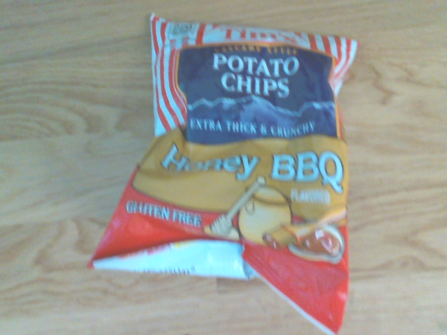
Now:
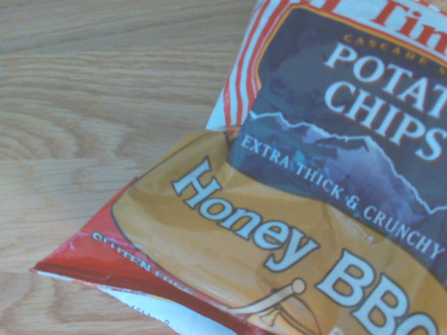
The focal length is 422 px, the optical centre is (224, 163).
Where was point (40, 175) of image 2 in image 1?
[59, 148]
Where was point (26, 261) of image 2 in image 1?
[54, 211]
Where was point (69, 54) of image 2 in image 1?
[74, 60]
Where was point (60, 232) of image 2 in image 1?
[79, 187]
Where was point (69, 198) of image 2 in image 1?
[84, 162]
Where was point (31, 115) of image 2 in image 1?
[48, 105]
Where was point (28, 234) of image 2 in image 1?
[53, 191]
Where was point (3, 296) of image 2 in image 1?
[37, 238]
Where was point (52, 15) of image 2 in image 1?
[58, 33]
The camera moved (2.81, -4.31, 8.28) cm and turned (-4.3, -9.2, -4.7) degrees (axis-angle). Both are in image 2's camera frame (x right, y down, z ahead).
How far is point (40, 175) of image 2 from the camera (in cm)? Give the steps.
Same point in image 1: (59, 148)
Lens distortion: small
With the camera's turn undone = (59, 148) rotated by (4.3, 9.2, 4.7) degrees = (135, 107)
Shift in x = 135 - 40 = 95 px
Pixels from centre = 135 - 224 = -89 px
Depth = (focal length * move right - pixels from centre * move ahead) / shift = (422 * 2.81 - (-89) * 8.28) / 95 = (1185.82 - (-736.92)) / 95 = 1922.74 / 95 = 20.2 cm
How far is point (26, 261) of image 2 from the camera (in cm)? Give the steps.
Same point in image 1: (54, 211)
Lens distortion: small
With the camera's turn undone = (54, 211) rotated by (4.3, 9.2, 4.7) degrees = (127, 167)
Shift in x = 127 - 26 = 101 px
Pixels from centre = 127 - 224 = -97 px
Depth = (focal length * move right - pixels from centre * move ahead) / shift = (422 * 2.81 - (-97) * 8.28) / 101 = (1185.82 - (-803.16)) / 101 = 1988.98 / 101 = 19.7 cm
